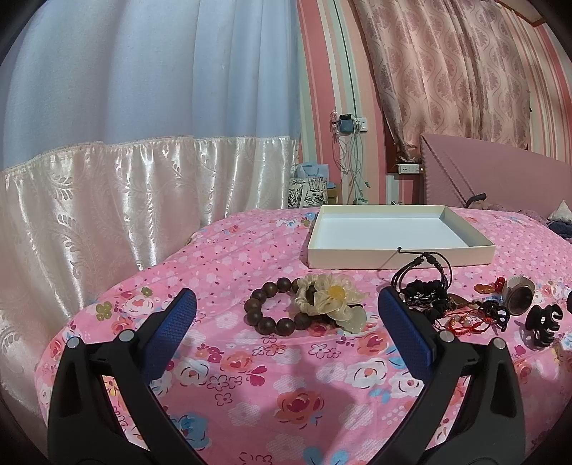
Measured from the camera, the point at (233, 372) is 17 centimeters away.
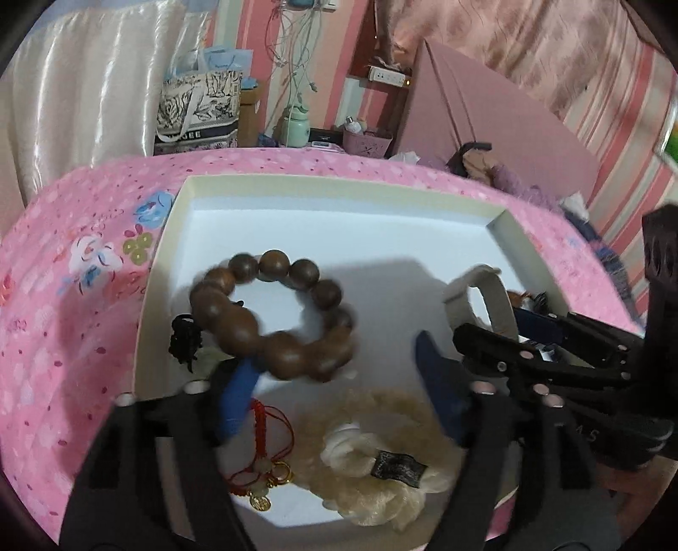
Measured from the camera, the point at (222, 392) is 7 centimeters away.
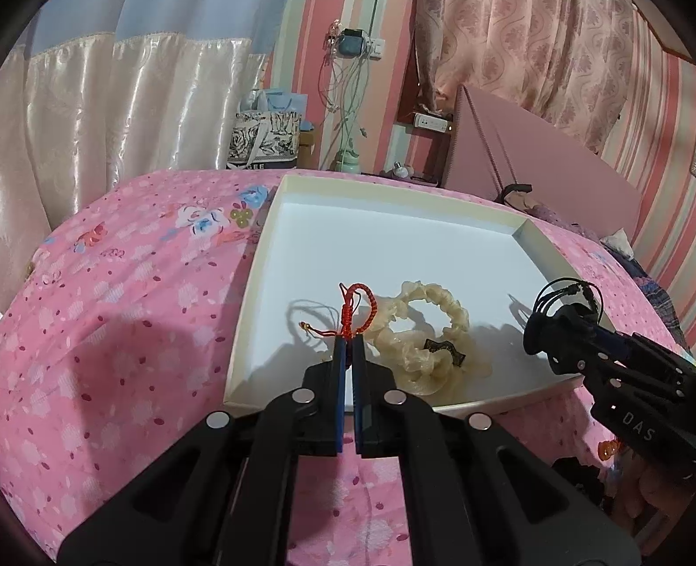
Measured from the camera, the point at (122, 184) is 28 centimeters away.
